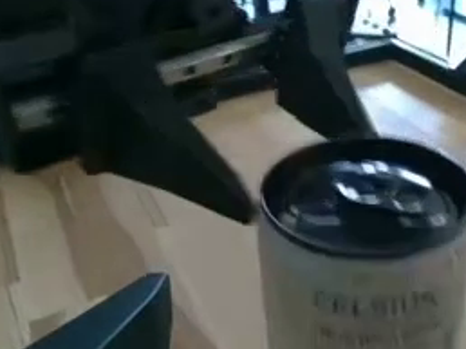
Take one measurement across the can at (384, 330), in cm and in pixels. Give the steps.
Physical span ≈ 5.0 cm
Endpoints: (268, 330), (457, 330)
Apparent span = 457 - 268 = 189 px
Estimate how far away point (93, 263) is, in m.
0.378
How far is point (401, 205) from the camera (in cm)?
14.5
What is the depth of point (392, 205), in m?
0.145
